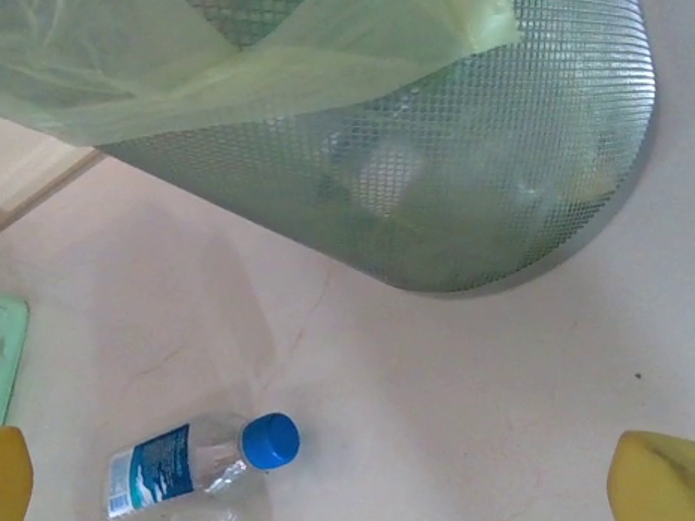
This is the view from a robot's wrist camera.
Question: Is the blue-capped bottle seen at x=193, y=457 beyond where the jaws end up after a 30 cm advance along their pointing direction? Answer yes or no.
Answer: no

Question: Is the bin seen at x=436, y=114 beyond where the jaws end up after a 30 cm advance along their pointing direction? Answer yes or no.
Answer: no

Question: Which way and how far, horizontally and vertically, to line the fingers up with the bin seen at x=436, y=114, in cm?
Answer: right by 3.8, up by 2.6

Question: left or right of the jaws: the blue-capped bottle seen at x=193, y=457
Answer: left

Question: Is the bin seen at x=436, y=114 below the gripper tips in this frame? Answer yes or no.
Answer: no

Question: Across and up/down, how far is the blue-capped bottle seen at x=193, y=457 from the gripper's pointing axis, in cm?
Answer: left by 7.3, down by 19.5

